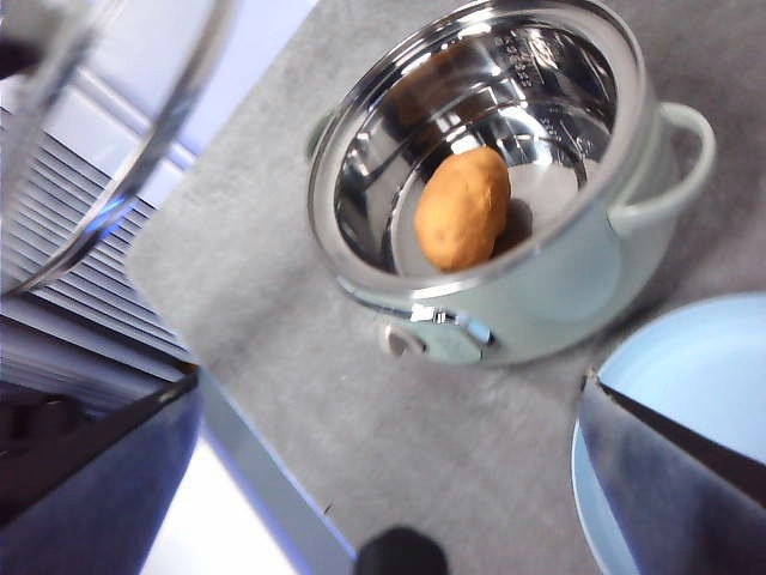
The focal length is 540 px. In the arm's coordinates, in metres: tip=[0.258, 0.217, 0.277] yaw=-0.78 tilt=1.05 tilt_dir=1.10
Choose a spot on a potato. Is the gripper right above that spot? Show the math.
Potato: at (463, 207)
Going straight down, the gripper lands at: (590, 550)
Gap right in the picture ~ -0.026 m
Gap up in the picture ~ 0.201 m
Picture right, in the arm's axes = (cos(yaw), sin(yaw)) = (cos(-0.78), sin(-0.78)) = (0.711, -0.703)
Picture up, in the arm's axes = (-sin(yaw), cos(yaw)) = (0.703, 0.711)
Move = gap right * picture right + gap up * picture up = -0.026 * (0.711, -0.703) + 0.201 * (0.703, 0.711) = (0.123, 0.161) m
Target = tip + move = (0.258, 0.217) + (0.123, 0.161) = (0.381, 0.378) m
Distance to move = sqrt(0.123**2 + 0.161**2) = 0.203 m
Lined up (within 0.02 m)? 0.203 >= 0.02, so no
